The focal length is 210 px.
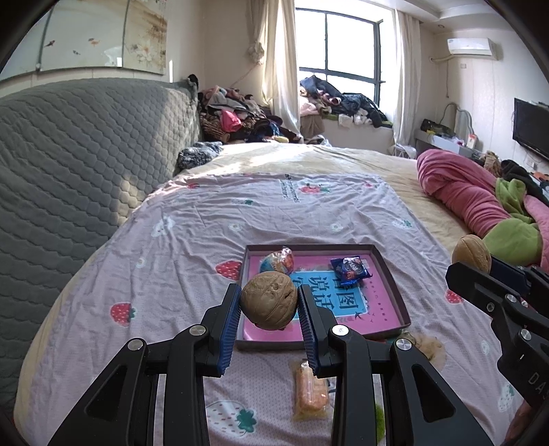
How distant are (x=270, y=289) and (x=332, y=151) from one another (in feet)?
4.75

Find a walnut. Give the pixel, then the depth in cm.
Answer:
(268, 300), 10.3 cm

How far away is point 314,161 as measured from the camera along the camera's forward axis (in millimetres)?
1137

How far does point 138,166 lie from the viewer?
749 mm

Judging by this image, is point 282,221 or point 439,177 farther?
point 439,177

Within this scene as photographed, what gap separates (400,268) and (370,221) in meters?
0.18

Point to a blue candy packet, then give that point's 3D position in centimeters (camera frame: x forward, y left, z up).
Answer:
[351,269], at (40.8, -16.4, -7.1)

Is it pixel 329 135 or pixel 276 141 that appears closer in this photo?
pixel 276 141

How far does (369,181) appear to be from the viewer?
0.87 meters

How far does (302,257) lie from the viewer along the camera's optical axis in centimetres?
47.3

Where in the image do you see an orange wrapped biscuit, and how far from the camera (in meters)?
[309, 391], 0.221 meters

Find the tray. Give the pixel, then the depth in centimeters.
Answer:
(395, 295), 35.7 centimeters

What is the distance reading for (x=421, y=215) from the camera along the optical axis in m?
0.65

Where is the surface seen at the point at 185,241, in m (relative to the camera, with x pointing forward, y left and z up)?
(0.518, 0.221, -0.015)

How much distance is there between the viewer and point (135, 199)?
2.396 ft

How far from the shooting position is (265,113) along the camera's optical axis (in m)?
2.15

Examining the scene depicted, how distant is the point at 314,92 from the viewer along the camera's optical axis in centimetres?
230.3

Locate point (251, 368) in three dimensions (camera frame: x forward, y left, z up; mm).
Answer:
(274, 30, -201)

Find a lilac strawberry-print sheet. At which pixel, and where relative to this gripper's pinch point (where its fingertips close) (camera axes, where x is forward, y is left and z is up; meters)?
[206, 247], offset (0.368, 0.157, 0.005)

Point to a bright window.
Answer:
(340, 48)

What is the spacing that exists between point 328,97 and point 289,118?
79.9cm

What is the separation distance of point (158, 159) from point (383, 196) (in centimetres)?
103.4

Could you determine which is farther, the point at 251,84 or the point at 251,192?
the point at 251,84
